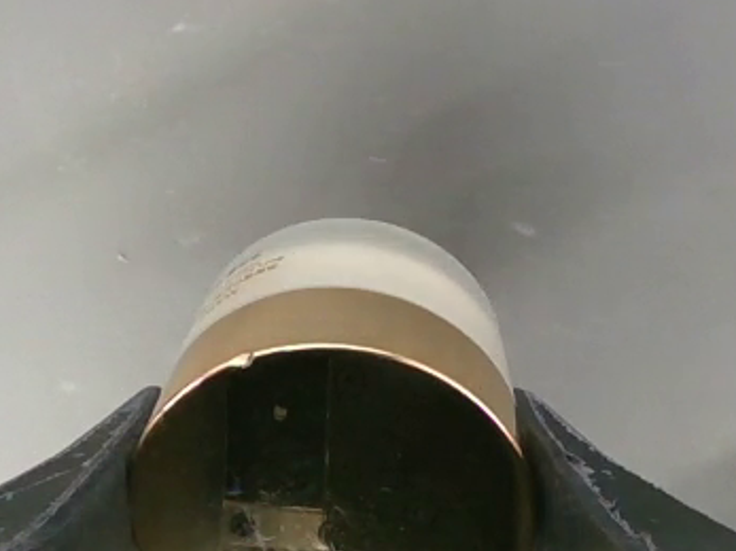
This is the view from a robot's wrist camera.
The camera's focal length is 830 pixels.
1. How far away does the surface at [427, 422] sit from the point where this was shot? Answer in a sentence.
Its depth is about 10.9 cm.
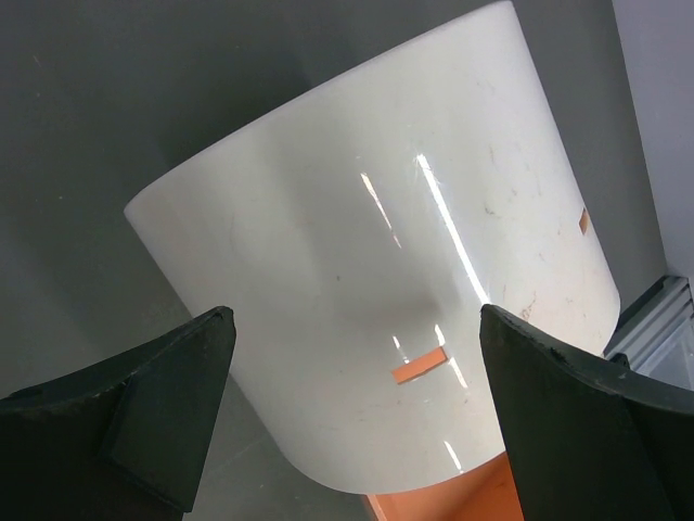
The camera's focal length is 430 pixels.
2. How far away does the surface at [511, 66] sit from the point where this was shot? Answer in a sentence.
Its depth is about 17.8 cm.
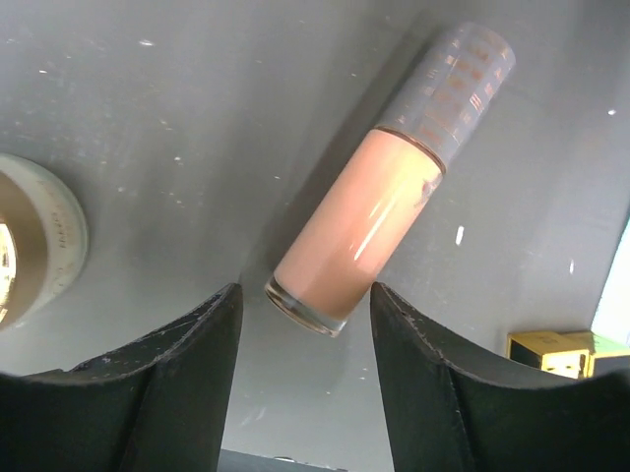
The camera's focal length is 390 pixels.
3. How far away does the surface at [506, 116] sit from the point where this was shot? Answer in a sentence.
Its depth is about 16.3 cm.
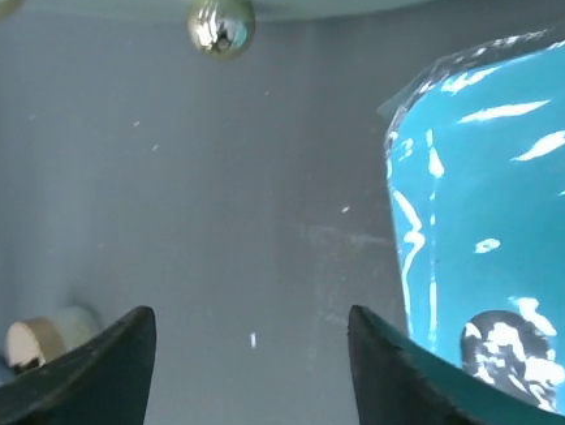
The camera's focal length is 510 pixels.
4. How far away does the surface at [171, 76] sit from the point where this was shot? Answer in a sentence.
Its depth is about 27.9 cm.
